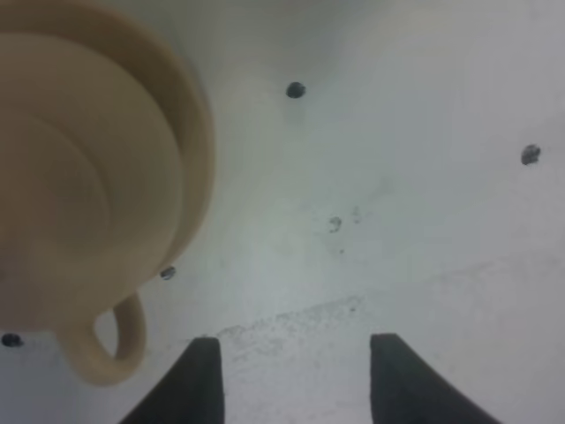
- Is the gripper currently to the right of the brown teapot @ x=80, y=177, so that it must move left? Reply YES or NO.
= YES
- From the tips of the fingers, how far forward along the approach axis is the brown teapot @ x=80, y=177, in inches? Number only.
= 1
